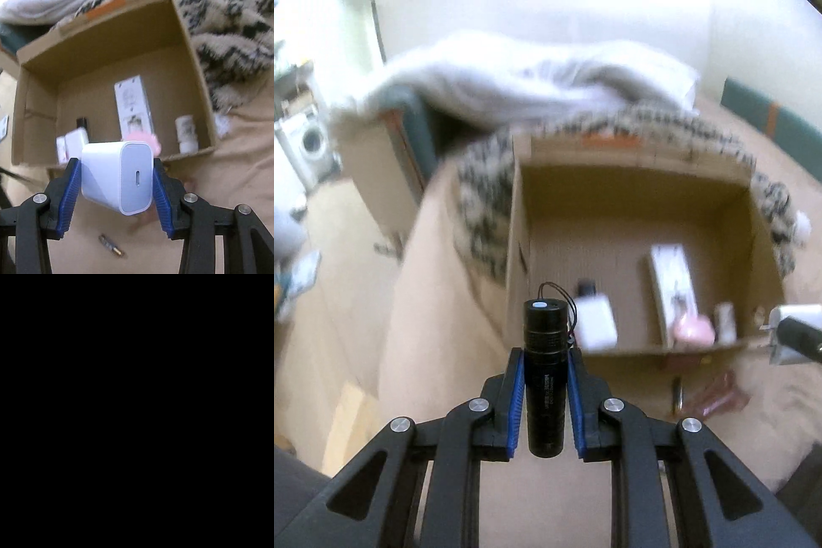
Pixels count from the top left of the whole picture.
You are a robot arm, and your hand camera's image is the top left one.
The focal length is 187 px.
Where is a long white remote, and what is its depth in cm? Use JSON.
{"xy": [132, 106], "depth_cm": 27.1}
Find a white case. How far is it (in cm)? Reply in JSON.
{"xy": [76, 141], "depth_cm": 29.4}
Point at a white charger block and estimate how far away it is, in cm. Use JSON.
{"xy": [120, 176], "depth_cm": 9.6}
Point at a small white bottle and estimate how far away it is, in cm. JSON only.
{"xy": [187, 133], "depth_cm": 22.3}
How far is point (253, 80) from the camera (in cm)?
21.7
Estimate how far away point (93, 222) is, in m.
0.243
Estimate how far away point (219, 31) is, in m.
0.234
